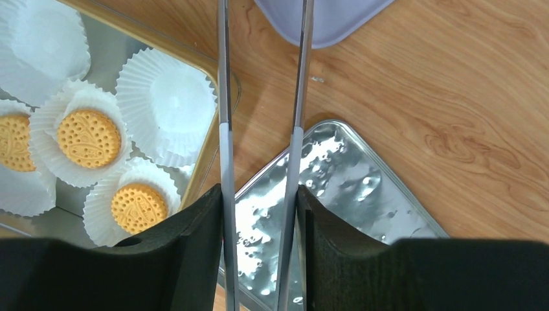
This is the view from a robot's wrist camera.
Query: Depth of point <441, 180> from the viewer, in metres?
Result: 0.232
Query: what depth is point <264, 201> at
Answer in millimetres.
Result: 247
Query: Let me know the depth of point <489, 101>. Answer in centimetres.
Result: 21.0
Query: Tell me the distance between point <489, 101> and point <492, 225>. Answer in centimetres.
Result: 11.2
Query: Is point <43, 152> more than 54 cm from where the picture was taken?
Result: nope
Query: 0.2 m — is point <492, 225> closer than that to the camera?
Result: nope
